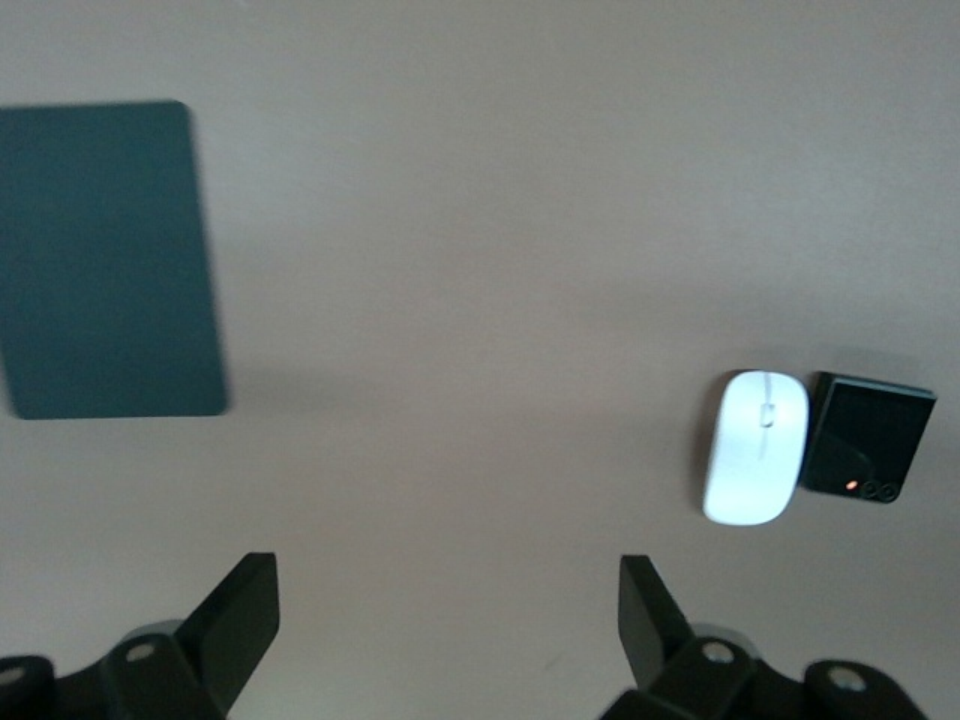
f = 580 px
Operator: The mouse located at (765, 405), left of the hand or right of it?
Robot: right
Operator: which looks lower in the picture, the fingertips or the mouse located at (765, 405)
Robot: the fingertips
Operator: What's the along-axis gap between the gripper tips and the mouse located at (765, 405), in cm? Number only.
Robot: 21.7
